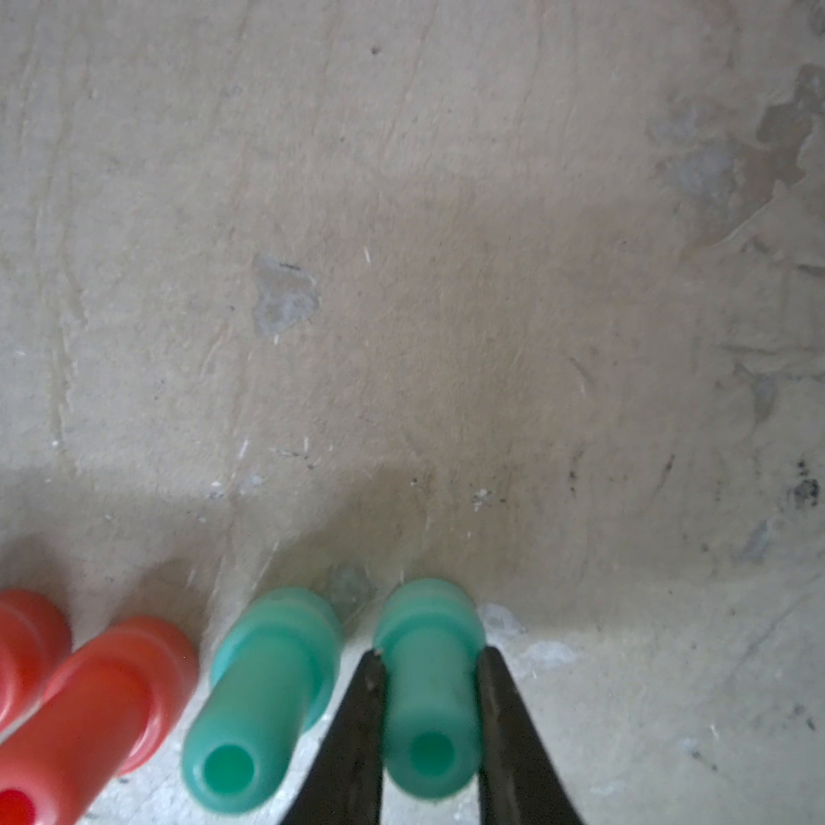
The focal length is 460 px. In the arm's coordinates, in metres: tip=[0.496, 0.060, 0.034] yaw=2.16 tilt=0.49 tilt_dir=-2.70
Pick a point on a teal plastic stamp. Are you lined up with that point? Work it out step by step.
Teal plastic stamp: at (430, 744)
Where the gripper would land: (429, 675)
Gap right in the image ≈ -0.001 m
Gap up in the image ≈ -0.001 m
Image right, in the arm's axes = (cos(yaw), sin(yaw)) = (cos(2.16), sin(2.16)) = (-0.556, 0.831)
Image up, in the arm's axes = (-sin(yaw), cos(yaw)) = (-0.831, -0.556)
Move = gap right * image right + gap up * image up = -0.001 * (-0.556, 0.831) + (-0.001) * (-0.831, -0.556) = (0.001, 0.000) m
Target = tip + move = (0.496, 0.060) + (0.001, 0.000) = (0.497, 0.060) m
Distance to move = sqrt(0.001^2 + 0.000^2) = 0.001 m
Lined up (within 0.02 m)? 0.001 < 0.02, so yes
